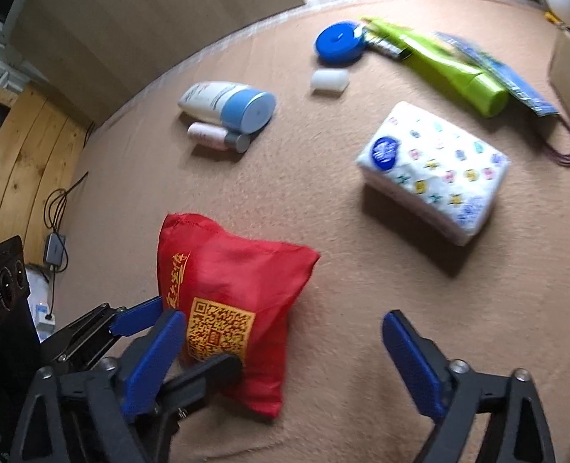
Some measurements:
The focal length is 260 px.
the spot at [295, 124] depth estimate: 19.0 cm
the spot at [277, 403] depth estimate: 11.9 cm
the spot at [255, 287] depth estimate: 12.1 cm
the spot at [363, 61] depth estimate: 18.0 cm
